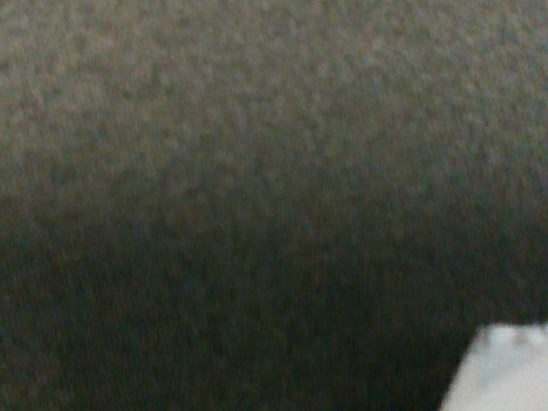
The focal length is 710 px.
Tell me how far into the scene pixel [365, 155] sits, measured from the camera. -> approx. 0.070 meters
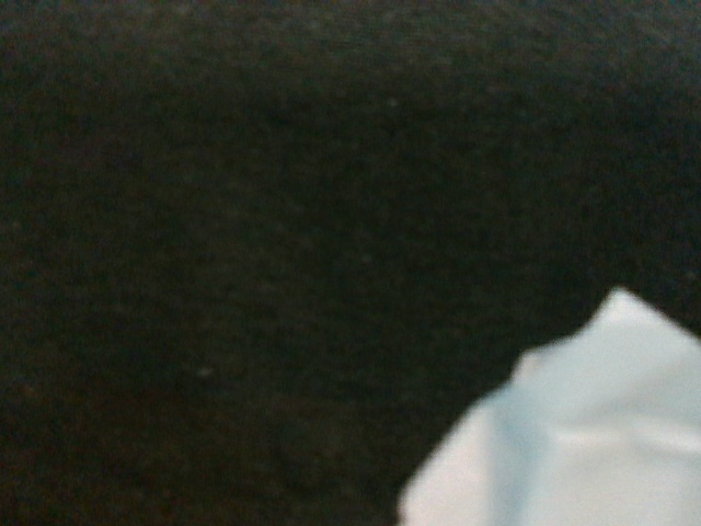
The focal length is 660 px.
Tell me how far into the scene pixel [211, 404] sits, measured from the camera. -> approx. 0.066 meters
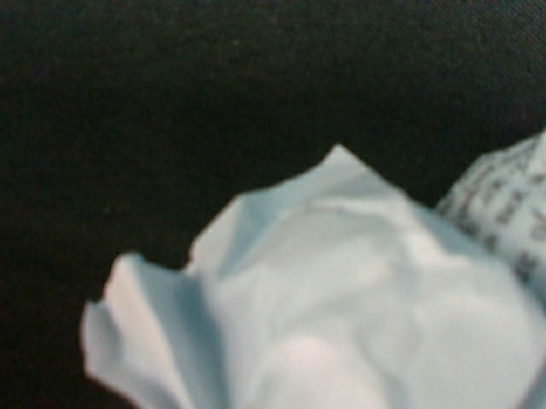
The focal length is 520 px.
Tell me how far into the scene pixel [372, 101] sits, measured from the camera. -> approx. 0.079 meters
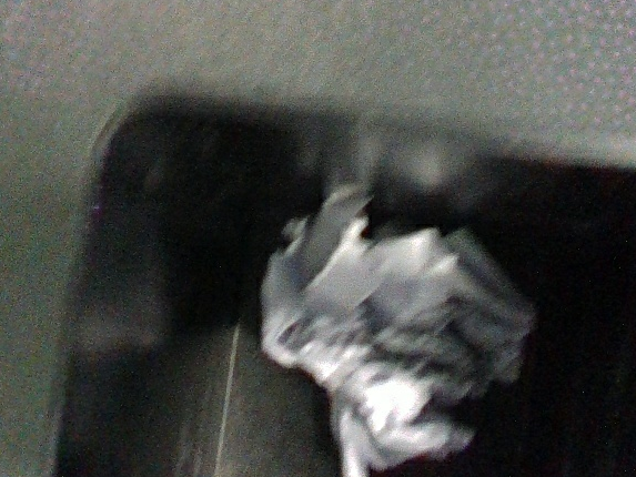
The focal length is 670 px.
Tell me how far into the scene pixel [157, 406] sits, measured from the camera. -> approx. 0.123 meters
